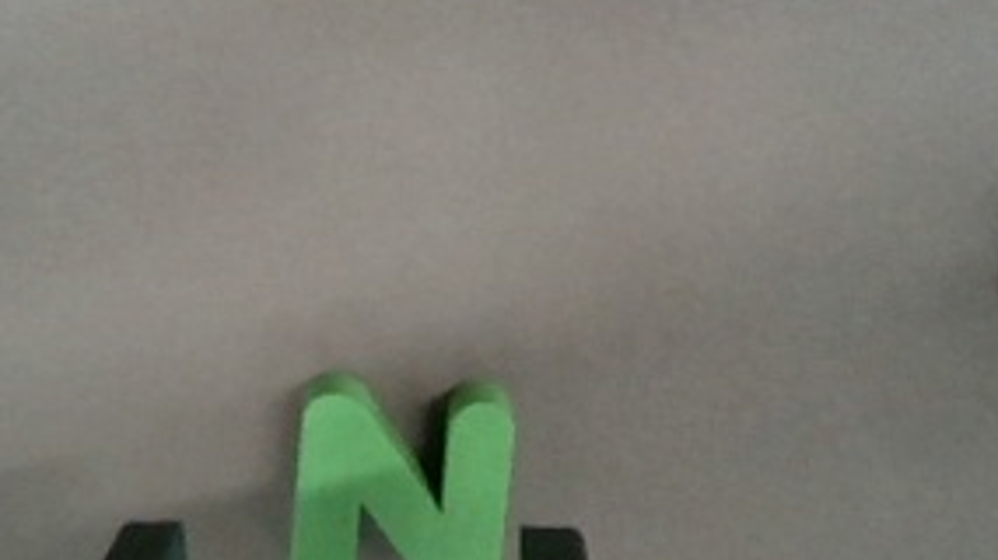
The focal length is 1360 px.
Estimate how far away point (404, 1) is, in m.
0.18
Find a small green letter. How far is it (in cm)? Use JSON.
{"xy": [355, 463], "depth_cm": 18.7}
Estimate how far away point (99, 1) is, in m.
0.18
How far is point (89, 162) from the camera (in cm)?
18.6
